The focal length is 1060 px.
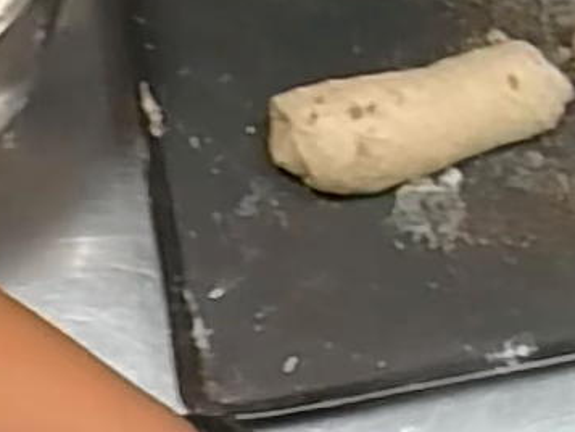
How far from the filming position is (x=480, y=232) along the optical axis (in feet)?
1.656

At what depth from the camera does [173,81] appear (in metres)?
0.536

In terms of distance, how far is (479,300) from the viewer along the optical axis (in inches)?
19.22

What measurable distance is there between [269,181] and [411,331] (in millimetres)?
101

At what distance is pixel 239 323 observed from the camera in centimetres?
47.9

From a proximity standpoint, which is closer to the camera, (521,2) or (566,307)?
(566,307)

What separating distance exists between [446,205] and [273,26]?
0.439 ft

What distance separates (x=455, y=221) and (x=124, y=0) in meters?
0.208

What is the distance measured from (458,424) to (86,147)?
0.721ft

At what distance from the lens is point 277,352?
47.3 cm

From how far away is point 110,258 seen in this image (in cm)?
49.2

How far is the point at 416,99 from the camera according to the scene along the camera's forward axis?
0.498 meters

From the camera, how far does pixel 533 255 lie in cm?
50.1

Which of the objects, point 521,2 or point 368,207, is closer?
point 368,207

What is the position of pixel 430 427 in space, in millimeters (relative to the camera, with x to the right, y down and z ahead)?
(63, 93, 462)

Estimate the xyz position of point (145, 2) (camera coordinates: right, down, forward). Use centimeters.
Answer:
(-7.4, -11.2, 55.7)

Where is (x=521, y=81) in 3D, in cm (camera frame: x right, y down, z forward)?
(11.3, -6.5, 51.0)

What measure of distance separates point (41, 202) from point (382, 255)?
0.166 metres

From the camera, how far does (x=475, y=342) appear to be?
1.562ft

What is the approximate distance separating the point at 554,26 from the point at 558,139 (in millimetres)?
69
